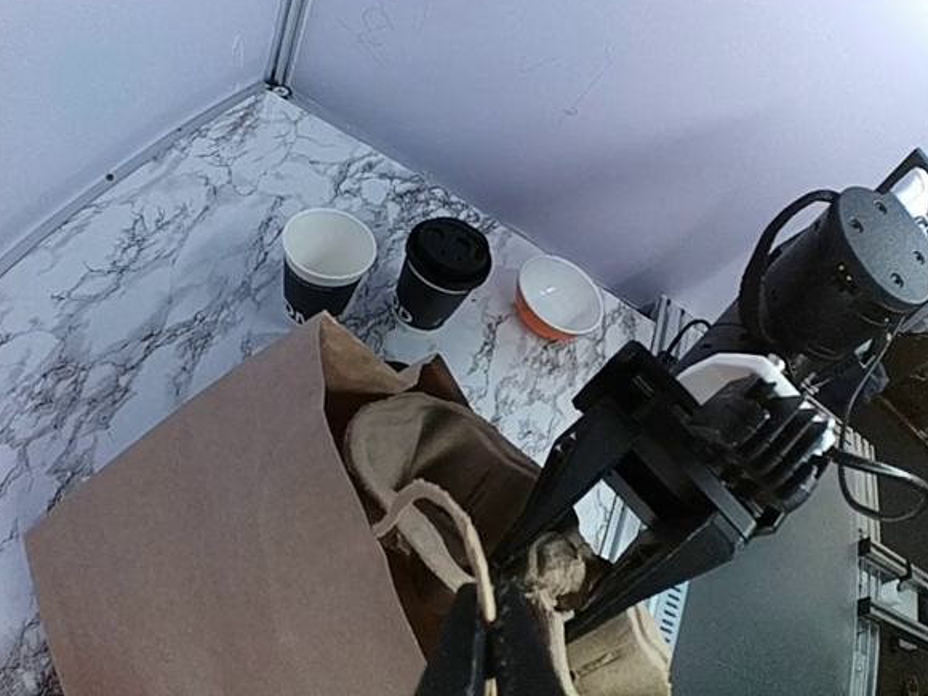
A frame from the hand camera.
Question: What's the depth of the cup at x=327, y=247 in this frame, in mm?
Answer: 503 mm or so.

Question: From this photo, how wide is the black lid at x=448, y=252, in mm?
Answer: Approximately 83 mm.

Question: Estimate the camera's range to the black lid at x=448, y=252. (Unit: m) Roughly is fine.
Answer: Its depth is about 0.52 m.

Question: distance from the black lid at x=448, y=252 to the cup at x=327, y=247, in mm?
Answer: That's roughly 118 mm.

